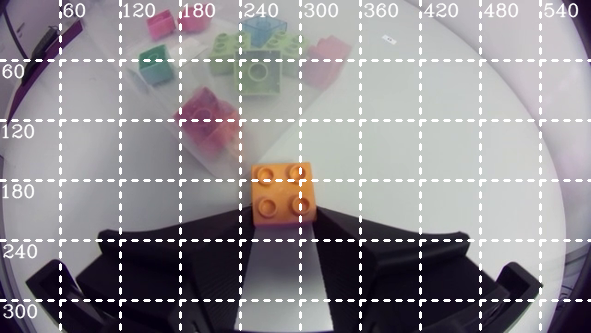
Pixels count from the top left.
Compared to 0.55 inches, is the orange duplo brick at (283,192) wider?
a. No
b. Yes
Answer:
b.
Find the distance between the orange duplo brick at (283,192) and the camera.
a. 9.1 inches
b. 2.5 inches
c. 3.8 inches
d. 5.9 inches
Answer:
c.
